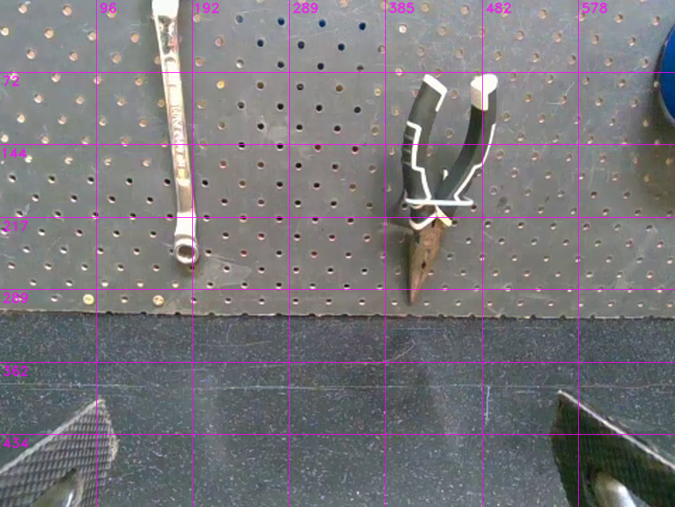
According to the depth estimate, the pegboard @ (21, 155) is 30.3 cm from the camera.
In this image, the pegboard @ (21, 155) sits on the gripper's left.
